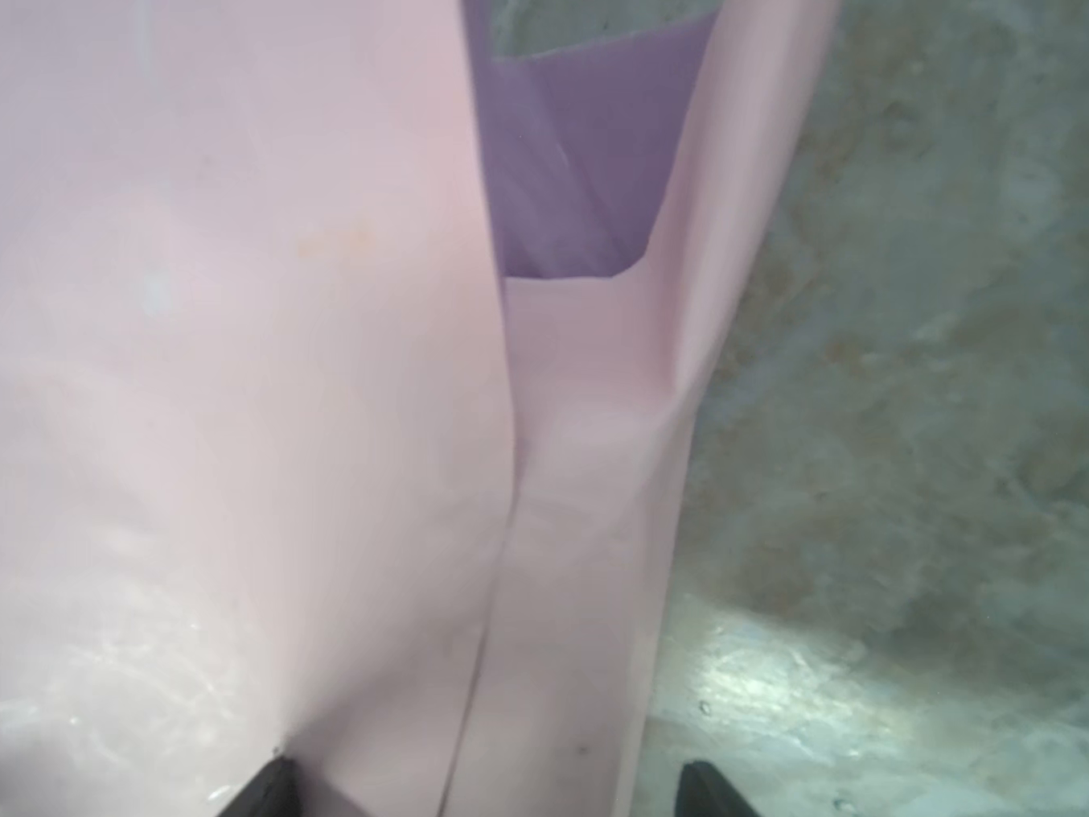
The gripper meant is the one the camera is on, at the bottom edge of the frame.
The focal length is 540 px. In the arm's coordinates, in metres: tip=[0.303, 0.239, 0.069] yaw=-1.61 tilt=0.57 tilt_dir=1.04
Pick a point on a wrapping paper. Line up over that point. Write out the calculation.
Wrapping paper: pixel (189, 279)
Going straight down, the gripper lands at: (610, 643)
Error right in the picture ~ -0.033 m
Error up in the picture ~ 0.079 m
Picture right, in the arm's axes = (cos(yaw), sin(yaw)) = (cos(-1.61), sin(-1.61)) = (-0.039, -0.999)
Picture up, in the arm's axes = (-sin(yaw), cos(yaw)) = (0.999, -0.039)
Move = error right * picture right + error up * picture up = -0.033 * (-0.039, -0.999) + 0.079 * (0.999, -0.039) = (0.080, 0.030) m
Target = tip + move = (0.303, 0.239) + (0.080, 0.030) = (0.383, 0.269) m
Distance to move = sqrt(0.080**2 + 0.030**2) = 0.085 m
Lined up already (within 0.02 m)? 0.085 >= 0.02, so no
